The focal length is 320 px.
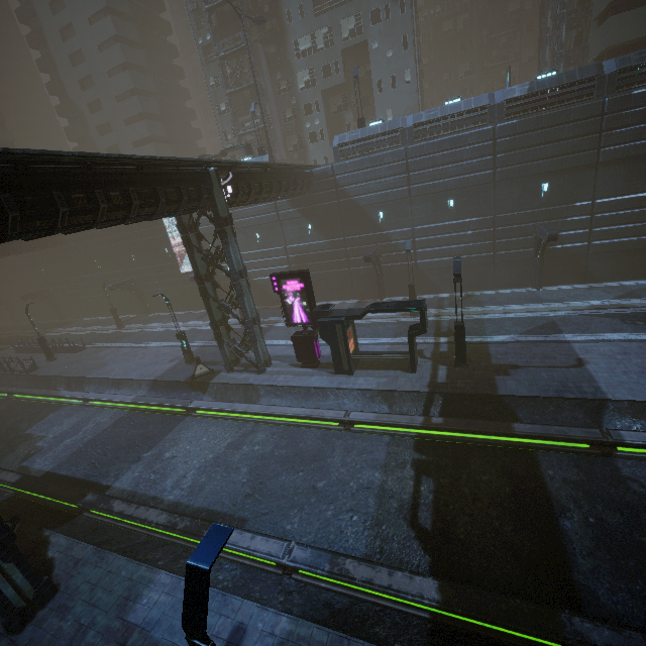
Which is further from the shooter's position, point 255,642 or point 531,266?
point 531,266

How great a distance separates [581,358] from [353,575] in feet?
47.8

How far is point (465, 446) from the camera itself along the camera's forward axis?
44.3ft

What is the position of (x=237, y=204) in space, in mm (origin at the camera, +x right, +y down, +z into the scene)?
(-5273, -7332, 19969)

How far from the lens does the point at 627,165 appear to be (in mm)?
20875

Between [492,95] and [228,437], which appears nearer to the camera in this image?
[228,437]

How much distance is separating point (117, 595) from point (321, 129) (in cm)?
4375

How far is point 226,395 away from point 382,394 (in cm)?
978

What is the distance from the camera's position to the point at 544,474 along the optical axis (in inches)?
458

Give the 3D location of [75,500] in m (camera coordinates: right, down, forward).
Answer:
(-10.61, 7.58, 13.83)

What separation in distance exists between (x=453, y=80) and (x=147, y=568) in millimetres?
68634

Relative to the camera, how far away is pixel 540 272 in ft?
79.2

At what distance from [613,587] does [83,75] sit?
71.6m

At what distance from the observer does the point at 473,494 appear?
1146 centimetres

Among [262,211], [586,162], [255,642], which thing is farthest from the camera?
[262,211]

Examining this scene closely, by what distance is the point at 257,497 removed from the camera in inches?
516

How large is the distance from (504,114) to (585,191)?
7.68 m

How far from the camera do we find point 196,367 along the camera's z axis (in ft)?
71.3

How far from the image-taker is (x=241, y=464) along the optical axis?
49.1 feet

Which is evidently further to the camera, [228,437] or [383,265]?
[383,265]

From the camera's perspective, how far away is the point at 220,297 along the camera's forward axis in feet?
117

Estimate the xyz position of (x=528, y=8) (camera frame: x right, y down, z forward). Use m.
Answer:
(29.47, -45.11, 46.34)

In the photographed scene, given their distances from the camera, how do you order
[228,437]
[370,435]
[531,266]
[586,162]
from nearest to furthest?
[370,435] → [228,437] → [586,162] → [531,266]
